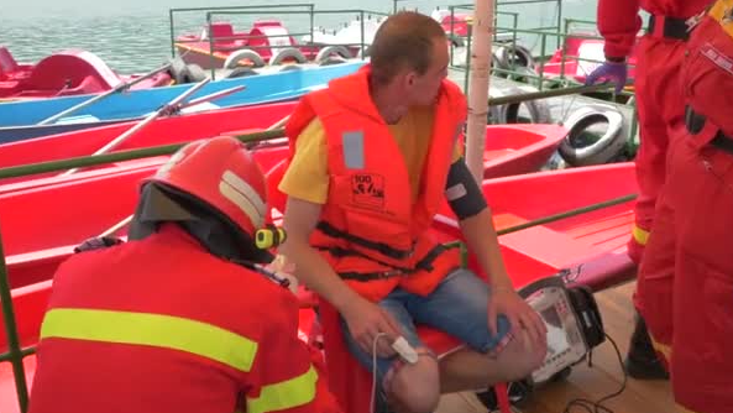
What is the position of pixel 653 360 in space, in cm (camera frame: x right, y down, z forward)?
(92, 49, 240)

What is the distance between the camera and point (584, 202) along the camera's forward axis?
15.6 feet

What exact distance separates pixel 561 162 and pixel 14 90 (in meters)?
6.54

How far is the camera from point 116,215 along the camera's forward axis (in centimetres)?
483

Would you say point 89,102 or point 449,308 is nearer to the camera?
point 449,308

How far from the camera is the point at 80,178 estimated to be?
475 cm

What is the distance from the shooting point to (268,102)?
27.4 ft

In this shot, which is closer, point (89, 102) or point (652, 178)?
point (652, 178)

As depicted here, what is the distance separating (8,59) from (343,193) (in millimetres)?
9618

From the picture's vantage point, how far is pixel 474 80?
238cm

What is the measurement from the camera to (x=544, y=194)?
4.62 meters

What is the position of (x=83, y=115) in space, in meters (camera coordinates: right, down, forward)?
(-2.81, -0.90, 7.41)

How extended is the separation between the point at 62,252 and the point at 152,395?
8.64ft

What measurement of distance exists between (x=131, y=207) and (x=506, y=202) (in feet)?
7.97

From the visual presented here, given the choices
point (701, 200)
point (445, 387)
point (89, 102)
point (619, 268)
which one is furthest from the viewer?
point (89, 102)

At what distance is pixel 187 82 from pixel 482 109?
7.06 metres

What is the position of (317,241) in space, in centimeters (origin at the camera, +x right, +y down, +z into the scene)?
(-13, 9, 201)

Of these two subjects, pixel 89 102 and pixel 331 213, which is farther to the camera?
pixel 89 102

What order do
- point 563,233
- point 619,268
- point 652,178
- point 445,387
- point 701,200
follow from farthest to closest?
point 563,233 > point 619,268 > point 652,178 > point 445,387 > point 701,200

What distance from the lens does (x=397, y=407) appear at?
1891 mm

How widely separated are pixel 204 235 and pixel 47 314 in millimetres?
293

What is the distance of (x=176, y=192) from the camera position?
126cm

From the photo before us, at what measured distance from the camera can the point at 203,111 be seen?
6.67 meters
